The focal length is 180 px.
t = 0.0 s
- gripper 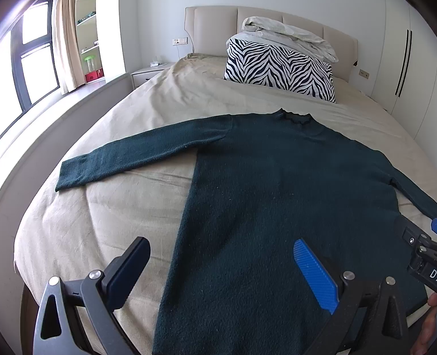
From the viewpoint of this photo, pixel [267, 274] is 7.2 inches away.
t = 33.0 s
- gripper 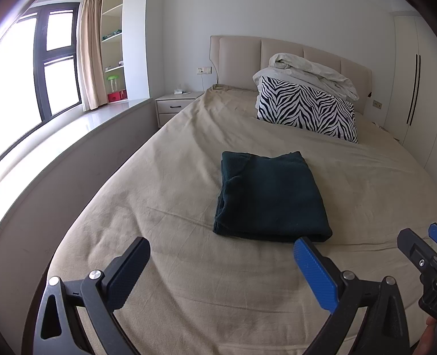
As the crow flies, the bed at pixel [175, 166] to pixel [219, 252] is 11.4 inches.
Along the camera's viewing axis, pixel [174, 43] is 66.6 inches out.
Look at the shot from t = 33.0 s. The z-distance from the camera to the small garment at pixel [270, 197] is 13.6 inches.
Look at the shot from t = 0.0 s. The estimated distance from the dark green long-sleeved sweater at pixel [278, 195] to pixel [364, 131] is 21.6 inches.
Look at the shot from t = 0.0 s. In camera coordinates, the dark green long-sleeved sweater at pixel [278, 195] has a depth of 10.6 inches.
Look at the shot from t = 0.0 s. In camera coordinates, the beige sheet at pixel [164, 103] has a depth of 21.1 inches.
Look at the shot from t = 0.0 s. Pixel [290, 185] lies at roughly 11.2 inches from the camera.
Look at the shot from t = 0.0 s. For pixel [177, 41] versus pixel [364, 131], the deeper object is pixel [177, 41].
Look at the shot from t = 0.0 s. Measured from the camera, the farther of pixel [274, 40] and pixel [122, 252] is pixel [274, 40].
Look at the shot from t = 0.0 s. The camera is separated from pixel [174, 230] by 8.9 inches.
